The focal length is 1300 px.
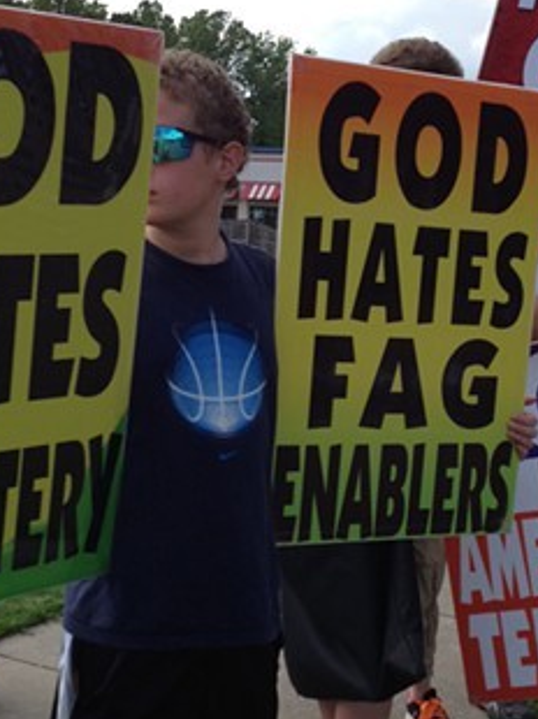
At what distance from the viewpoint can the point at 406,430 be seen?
2569 mm

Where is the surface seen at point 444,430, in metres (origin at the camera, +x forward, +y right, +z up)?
(2.62, 0.35, -0.14)

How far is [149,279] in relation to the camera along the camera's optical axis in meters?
2.19

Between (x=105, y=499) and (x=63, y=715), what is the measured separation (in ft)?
1.24

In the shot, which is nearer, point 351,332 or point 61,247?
point 61,247

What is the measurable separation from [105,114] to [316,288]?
56 cm

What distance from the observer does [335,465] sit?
2497 mm

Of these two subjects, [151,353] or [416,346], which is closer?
[151,353]

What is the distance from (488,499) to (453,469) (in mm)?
117

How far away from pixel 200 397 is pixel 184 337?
0.34 feet

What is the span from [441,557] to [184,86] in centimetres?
185

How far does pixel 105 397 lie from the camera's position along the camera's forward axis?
210 cm

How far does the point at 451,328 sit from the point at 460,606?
1014mm

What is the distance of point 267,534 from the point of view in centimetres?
227

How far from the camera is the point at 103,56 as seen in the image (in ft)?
6.69

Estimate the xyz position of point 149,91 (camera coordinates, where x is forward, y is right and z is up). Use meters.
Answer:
(2.10, -0.19, 0.43)

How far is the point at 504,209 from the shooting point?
8.65 feet

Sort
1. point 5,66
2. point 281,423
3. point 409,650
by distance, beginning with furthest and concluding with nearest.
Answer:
point 409,650 → point 281,423 → point 5,66

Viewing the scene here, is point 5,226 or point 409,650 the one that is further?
point 409,650

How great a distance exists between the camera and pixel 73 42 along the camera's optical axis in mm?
2003

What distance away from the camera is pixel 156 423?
2.16 metres

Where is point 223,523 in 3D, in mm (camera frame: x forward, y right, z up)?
(2178, -76, -275)

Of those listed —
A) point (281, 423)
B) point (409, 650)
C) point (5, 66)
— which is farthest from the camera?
point (409, 650)
